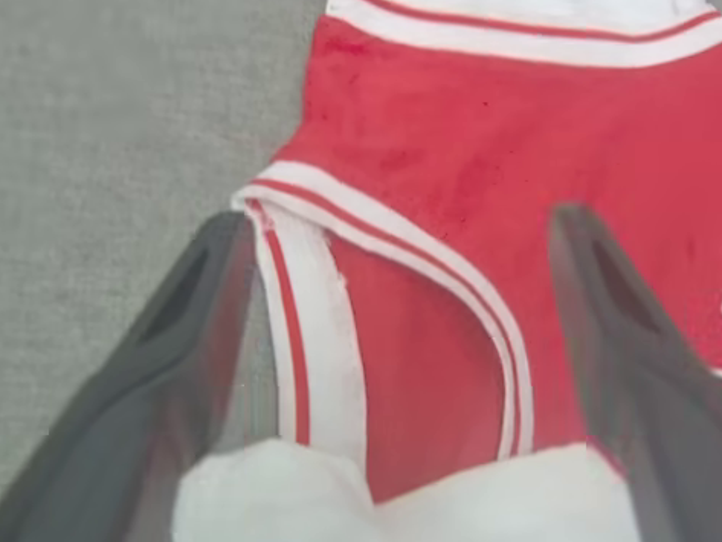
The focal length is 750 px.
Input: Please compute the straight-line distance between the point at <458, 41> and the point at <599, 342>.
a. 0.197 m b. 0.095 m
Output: a. 0.197 m
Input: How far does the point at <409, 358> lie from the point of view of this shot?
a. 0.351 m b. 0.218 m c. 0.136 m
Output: b. 0.218 m
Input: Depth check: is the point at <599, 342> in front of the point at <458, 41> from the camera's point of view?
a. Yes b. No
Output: a. Yes
